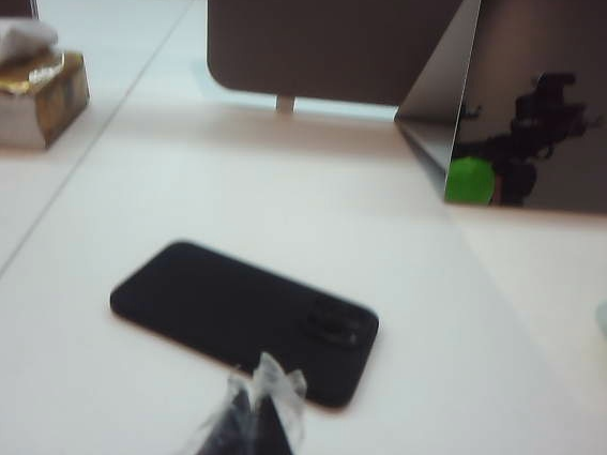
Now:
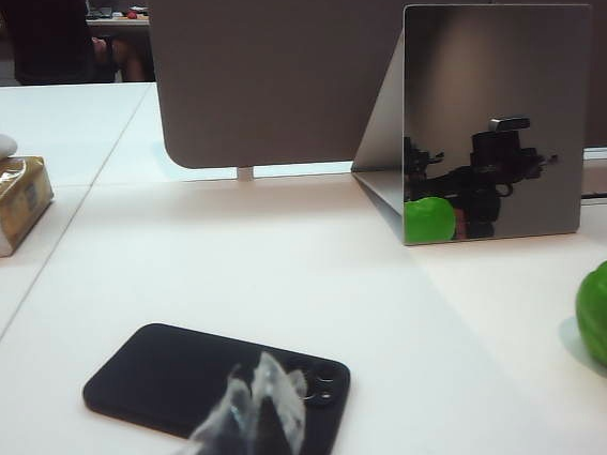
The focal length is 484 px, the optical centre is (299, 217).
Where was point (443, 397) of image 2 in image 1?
[470, 360]
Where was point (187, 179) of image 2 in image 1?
[226, 101]
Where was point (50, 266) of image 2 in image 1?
[83, 167]
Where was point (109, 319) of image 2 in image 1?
[139, 229]
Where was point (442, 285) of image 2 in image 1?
[480, 249]
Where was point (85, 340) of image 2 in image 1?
[114, 247]
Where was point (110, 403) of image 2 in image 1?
[137, 311]
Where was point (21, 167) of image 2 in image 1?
[61, 61]
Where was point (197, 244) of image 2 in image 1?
[231, 169]
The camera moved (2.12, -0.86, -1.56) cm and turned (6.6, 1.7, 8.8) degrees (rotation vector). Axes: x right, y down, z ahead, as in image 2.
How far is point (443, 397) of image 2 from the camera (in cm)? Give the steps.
Match in image 1: (470, 360)
Lens distortion: small
Without the rotation = (470, 360) rotated by (-6.6, -1.7, -8.8) degrees = (485, 393)
Parallax in x = 485 - 443 = 42 px
Pixels from centre = 485 - 299 = 186 px
Depth = (focal length * move right - pixels from centre * move ahead) / parallax = (484 * 2.12 - 186 * (-1.56)) / 42 = (1026.08 - (-290.16)) / 42 = 1316.24 / 42 = 31.3 cm
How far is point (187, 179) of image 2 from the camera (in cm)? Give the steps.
Match in image 1: (226, 101)
Lens distortion: small
Without the rotation = (226, 101) rotated by (-6.6, -1.7, -8.8) degrees = (200, 171)
Parallax in x = 200 - 187 = 13 px
Pixels from centre = 200 - 299 = -99 px
Depth = (focal length * move right - pixels from centre * move ahead) / parallax = (484 * 2.12 - (-99) * (-1.56)) / 13 = (1026.08 - 154.44) / 13 = 871.64 / 13 = 67.0 cm
